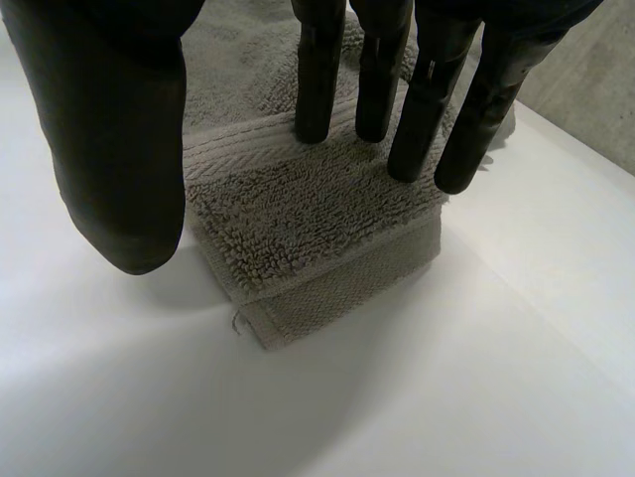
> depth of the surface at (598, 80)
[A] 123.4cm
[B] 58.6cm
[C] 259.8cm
B
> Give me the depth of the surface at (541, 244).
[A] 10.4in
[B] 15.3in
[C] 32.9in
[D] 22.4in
A
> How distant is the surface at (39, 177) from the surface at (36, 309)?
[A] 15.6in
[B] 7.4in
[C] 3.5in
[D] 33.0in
C
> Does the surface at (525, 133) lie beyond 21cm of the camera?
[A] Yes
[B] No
A
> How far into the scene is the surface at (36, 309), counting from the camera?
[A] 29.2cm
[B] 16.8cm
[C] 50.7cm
B
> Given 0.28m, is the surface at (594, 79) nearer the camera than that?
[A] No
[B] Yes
A
